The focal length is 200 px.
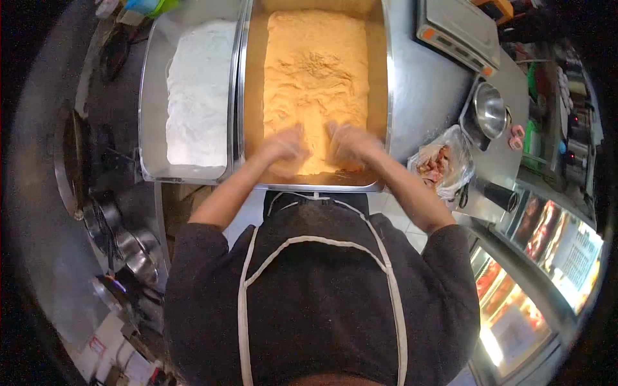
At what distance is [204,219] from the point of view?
32.2 centimetres

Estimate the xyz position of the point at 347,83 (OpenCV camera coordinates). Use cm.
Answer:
(10.3, -28.3, 45.8)

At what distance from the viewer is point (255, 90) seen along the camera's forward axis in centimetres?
45.7

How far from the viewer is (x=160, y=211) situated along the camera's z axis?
1.977 ft

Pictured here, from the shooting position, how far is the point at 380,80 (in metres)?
0.448

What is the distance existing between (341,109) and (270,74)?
216mm

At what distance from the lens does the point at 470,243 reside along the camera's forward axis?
1171 millimetres

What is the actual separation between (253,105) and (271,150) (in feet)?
0.586

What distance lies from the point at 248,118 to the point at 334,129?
0.226 m

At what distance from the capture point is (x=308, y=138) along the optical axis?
19.59 inches

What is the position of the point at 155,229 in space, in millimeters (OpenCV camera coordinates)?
(-608, 154, 598)

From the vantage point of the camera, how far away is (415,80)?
0.478m

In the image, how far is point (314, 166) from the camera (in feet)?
1.597

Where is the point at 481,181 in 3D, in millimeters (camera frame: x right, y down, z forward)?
(694, -35, 566)

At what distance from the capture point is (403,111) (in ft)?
1.666

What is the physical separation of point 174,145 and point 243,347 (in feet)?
1.938

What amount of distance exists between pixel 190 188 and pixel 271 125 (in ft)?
2.158
